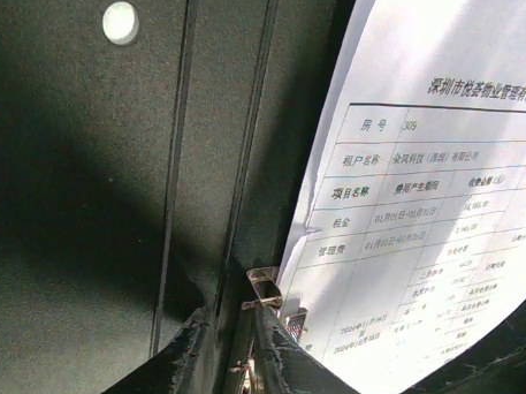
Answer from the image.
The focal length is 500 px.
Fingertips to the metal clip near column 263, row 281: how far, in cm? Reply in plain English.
The separation between the fingertips and the metal clip near column 263, row 281 measures 1.6 centimeters.
